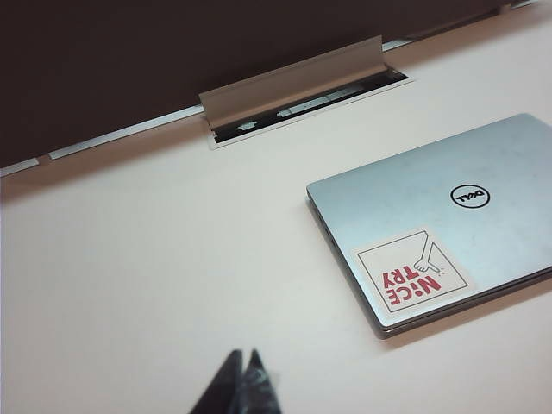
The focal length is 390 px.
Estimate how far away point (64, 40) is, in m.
0.62
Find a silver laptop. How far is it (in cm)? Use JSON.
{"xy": [440, 226], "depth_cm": 41.9}
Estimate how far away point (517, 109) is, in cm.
58.4
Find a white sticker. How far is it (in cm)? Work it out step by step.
Position in the image: (410, 271)
Endpoints: (372, 287), (451, 257)
Apparent size = √((451 − 372)² + (287 − 257)²) = 85 px
Physical size ≈ 8.5 cm
Depth = focal length × physical size ÷ apparent size = 390 × 8.5 ÷ 85 = 39.0 cm
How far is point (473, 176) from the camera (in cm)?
46.6
